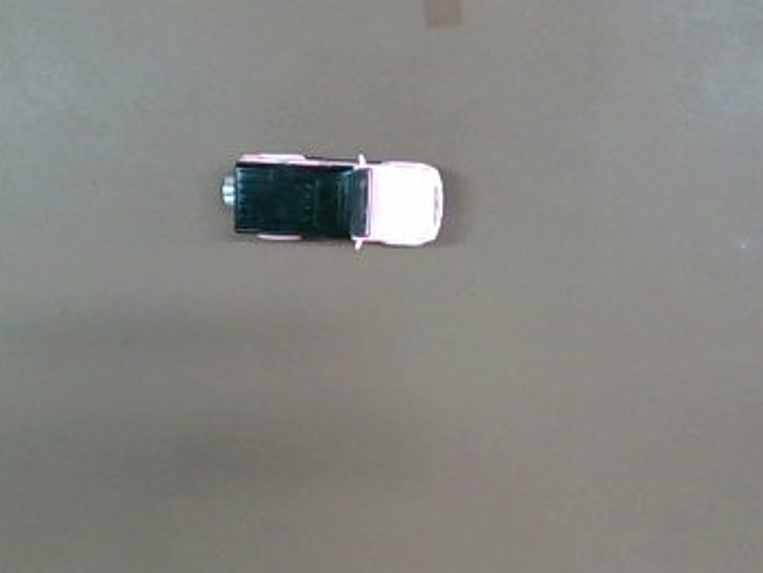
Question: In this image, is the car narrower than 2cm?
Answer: No.

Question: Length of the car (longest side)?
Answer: 13.5cm.

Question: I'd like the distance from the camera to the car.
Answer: 51.7cm.

